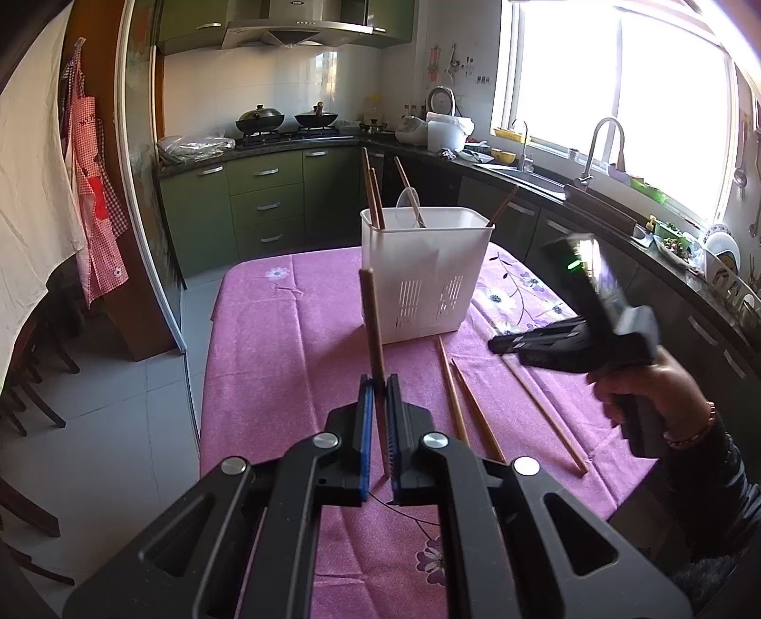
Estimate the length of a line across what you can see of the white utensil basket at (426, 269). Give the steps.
True span: about 16.0 cm
Edge pixels: (426, 207), (430, 335)
Span in the image = sqrt((430 - 426)^2 + (335 - 207)^2) = 128 px
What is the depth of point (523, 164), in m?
1.233
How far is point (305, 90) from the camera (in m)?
1.675
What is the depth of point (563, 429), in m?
0.270
